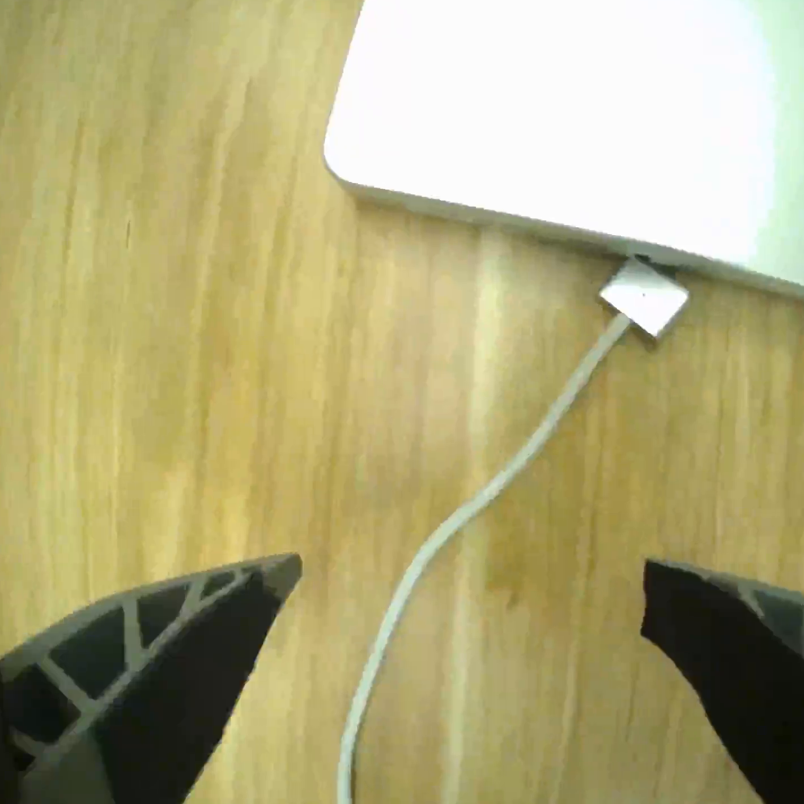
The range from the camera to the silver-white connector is 12 centimetres.
